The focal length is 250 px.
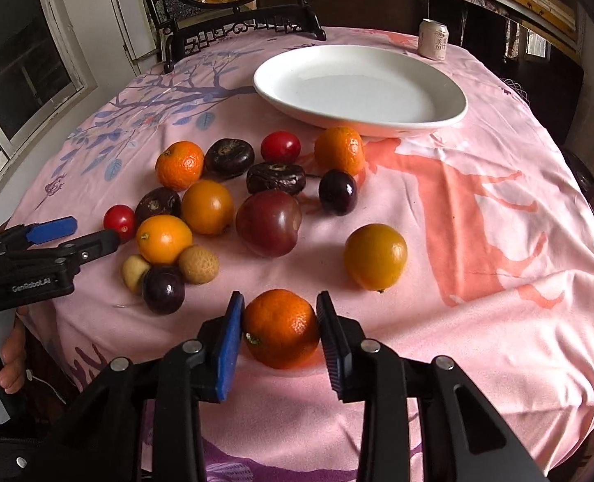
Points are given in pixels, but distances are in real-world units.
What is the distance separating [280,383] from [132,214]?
0.539 feet

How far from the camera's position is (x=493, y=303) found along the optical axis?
12.1 cm

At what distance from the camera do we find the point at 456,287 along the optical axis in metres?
0.14

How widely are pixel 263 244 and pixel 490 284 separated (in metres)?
0.15

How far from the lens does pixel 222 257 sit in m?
0.16

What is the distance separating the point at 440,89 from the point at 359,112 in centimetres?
13.5

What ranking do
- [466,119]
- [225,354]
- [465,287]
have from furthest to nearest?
[466,119], [465,287], [225,354]

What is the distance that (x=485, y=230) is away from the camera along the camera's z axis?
15.3cm

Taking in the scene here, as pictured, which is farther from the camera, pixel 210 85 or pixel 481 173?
pixel 210 85

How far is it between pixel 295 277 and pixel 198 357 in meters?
0.09

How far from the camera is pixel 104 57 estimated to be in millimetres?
779

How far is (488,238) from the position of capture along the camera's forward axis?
0.15 meters

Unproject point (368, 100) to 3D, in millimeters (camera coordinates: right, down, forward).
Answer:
(84, -160, 250)

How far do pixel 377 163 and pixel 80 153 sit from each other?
0.44 metres

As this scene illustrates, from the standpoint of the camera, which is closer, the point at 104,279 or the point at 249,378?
the point at 249,378

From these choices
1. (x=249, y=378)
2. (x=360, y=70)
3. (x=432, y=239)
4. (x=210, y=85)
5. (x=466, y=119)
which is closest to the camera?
(x=249, y=378)

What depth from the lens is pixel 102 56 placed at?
765 mm

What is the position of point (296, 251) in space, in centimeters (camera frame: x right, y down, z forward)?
(0.0, 0.6, 16.1)

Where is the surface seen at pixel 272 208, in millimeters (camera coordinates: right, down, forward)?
(-14, -19, 141)

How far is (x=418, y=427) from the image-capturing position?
0.09 metres

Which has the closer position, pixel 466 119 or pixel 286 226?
pixel 286 226

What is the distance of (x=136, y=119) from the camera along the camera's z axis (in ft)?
1.00

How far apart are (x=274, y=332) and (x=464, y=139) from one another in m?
0.27
